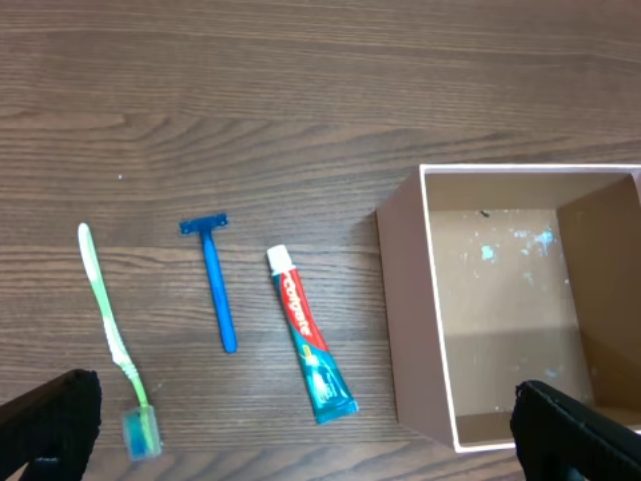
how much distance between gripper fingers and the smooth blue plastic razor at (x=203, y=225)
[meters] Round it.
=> approx. 0.28 meters
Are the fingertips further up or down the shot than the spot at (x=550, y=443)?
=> up
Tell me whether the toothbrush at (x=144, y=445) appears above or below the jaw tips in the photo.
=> below
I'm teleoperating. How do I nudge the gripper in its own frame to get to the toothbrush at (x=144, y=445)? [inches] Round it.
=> 5 inches to the left, 8 inches down and 6 inches forward
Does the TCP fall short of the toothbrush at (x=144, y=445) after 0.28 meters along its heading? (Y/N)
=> N
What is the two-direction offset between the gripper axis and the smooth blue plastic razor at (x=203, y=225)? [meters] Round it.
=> 0.08 meters to the left and 0.08 meters down
